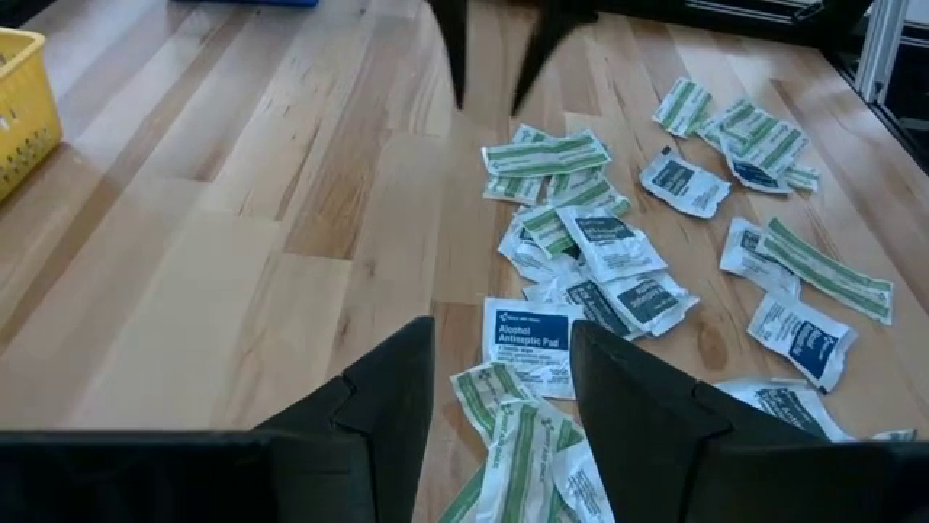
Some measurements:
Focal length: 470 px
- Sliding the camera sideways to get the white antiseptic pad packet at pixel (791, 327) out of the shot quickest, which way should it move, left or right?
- Left
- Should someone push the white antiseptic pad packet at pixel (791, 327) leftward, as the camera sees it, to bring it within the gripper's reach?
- Yes
